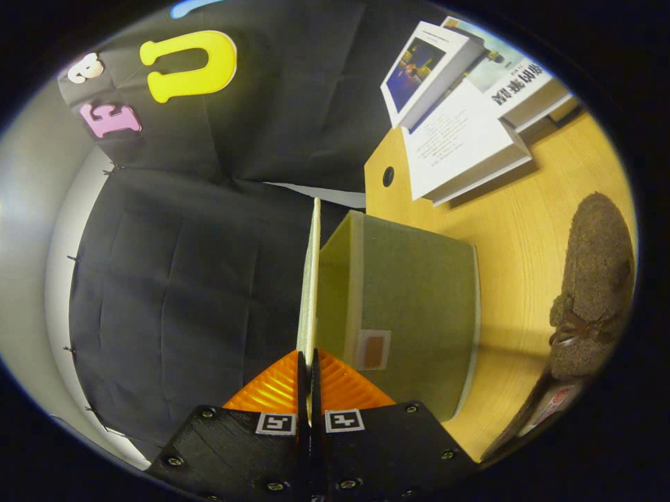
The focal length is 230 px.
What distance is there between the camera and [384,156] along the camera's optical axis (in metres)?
0.572

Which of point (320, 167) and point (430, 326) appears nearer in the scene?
point (430, 326)

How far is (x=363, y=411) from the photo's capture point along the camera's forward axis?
0.212 ft

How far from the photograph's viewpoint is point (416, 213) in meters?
0.407

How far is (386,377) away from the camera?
16.6 centimetres

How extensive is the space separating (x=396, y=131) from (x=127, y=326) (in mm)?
1300

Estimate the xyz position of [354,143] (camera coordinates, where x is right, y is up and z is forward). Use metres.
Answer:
(0.072, 0.398, 0.669)

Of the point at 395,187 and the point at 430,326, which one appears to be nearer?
the point at 430,326

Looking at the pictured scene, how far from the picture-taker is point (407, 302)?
0.194m

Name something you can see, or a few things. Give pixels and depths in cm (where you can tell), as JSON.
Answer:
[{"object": "brown fuzzy shoe", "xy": [596, 278]}, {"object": "wooden table", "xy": [523, 230]}, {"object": "green fabric storage box", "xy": [411, 300], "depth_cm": 19.7}]

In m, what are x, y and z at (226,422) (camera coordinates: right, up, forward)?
(-0.035, -0.068, 0.050)

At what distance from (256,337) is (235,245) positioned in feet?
1.469

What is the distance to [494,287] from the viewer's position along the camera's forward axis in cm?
21.4

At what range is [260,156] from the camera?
78.6 cm

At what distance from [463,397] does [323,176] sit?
91.7cm

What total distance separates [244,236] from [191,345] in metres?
0.580

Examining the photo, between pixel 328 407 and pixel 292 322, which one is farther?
pixel 292 322

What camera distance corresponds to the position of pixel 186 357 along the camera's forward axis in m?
0.700
